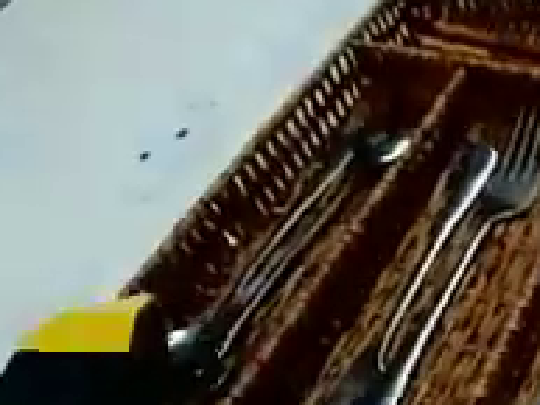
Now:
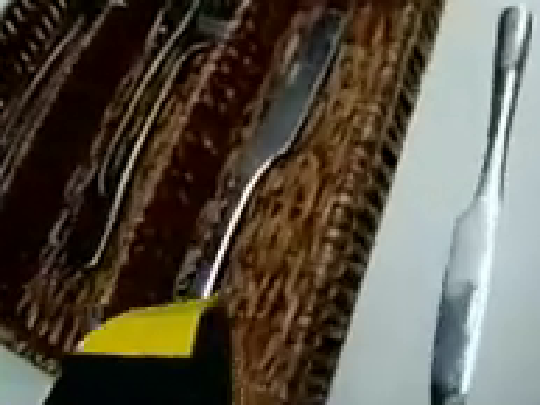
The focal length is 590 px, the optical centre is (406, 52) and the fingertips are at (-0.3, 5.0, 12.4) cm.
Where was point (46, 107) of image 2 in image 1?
[323, 265]
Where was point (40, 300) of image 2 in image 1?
out of view
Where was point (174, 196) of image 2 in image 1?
[496, 389]
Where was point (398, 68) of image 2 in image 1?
out of view
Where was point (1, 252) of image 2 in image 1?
out of view
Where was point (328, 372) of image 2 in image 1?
out of view
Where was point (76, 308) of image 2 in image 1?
out of view
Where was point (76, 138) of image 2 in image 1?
[346, 302]
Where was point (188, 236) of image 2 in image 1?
out of view
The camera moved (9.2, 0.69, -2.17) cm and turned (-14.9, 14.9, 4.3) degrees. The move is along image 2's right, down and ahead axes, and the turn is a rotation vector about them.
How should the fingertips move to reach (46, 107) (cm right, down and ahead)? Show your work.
Same point in image 1: (323, 265)
Lens distortion: too large to triangulate
Depth ≈ 26.3 cm
Right of the camera ≈ -18.7 cm
Down from the camera ≈ 2.8 cm
Offset = (right, down, depth) − fingertips = (-18.7, 2.8, 26.3) − (-0.3, 5.0, 12.4) = (-18.4, -2.2, 13.9) cm
Between the fingers? no
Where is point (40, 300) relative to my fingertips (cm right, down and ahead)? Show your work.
Same point in image 1: out of view, so can't triangulate
Depth ≈ 23.8 cm
Right of the camera ≈ -18.6 cm
Down from the camera ≈ 12.6 cm
Offset = (right, down, depth) − fingertips = (-18.6, 12.6, 23.8) − (-0.3, 5.0, 12.4) = (-18.3, 7.6, 11.4) cm
Between the fingers? no
